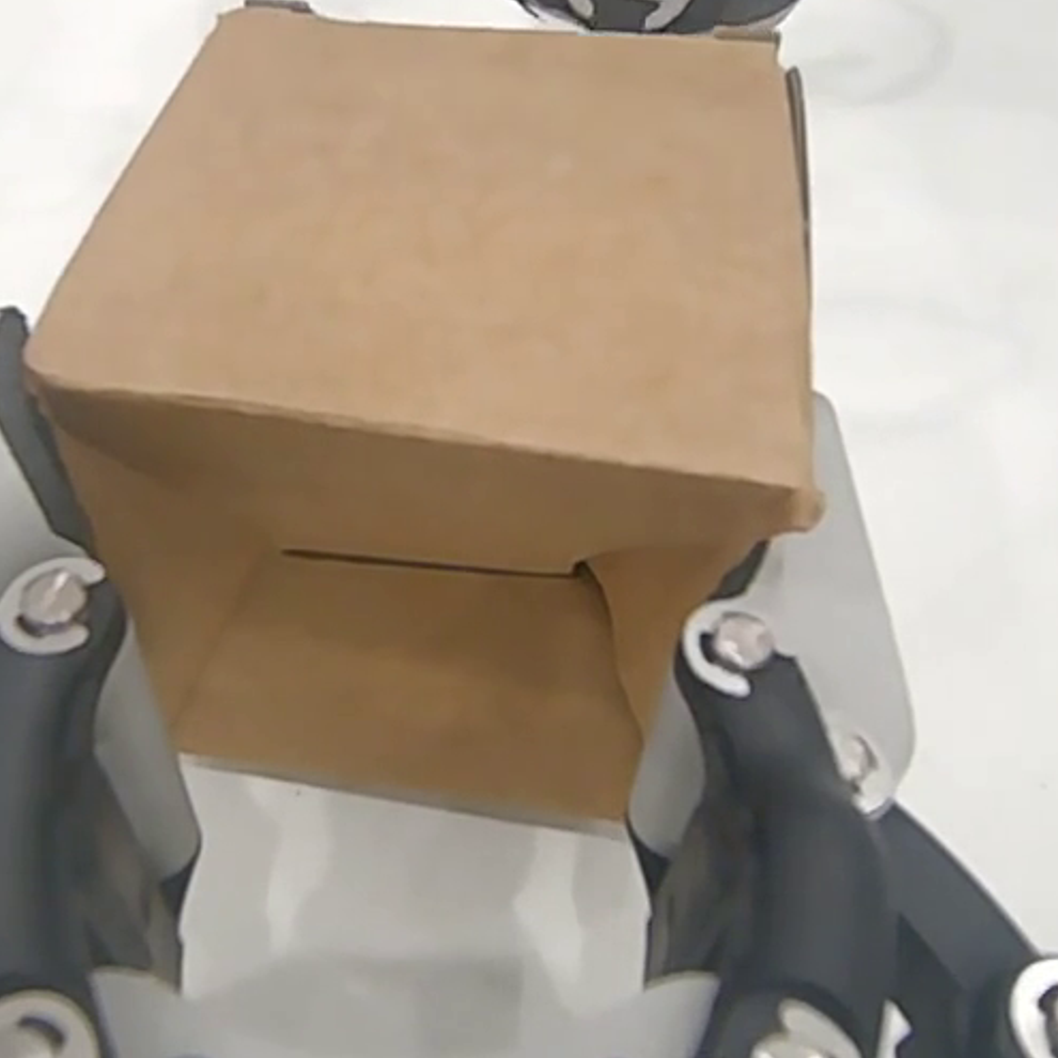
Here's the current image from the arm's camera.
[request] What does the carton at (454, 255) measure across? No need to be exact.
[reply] 7 cm
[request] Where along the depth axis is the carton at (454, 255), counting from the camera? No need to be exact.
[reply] 11 cm
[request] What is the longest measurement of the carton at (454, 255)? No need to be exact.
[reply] 11 cm
